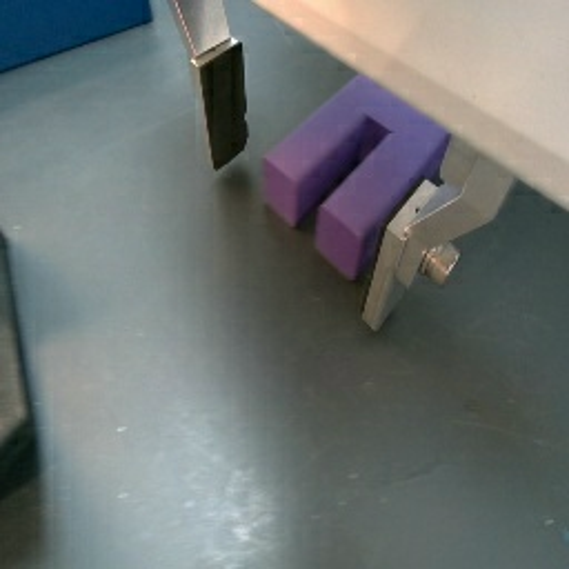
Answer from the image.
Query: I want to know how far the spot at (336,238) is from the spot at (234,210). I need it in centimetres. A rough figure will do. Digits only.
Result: 5
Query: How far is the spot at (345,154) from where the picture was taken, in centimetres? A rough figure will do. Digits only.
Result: 16
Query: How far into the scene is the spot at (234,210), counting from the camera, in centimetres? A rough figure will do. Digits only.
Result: 16
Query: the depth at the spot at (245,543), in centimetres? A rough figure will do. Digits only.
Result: 10
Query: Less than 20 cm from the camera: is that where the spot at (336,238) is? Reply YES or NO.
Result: YES
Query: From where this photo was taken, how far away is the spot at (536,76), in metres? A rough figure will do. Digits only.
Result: 0.05
